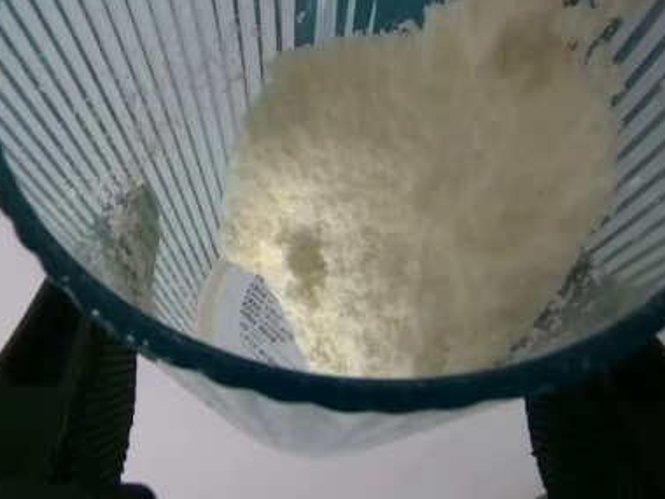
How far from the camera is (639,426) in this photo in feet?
0.262

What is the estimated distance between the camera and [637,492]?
0.077 metres

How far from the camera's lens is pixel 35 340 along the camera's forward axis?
80 mm

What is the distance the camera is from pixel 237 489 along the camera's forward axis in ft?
1.741

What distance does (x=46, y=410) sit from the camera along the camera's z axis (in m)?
0.071

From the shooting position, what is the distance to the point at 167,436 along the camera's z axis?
47.9 cm

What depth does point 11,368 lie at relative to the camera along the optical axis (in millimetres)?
76
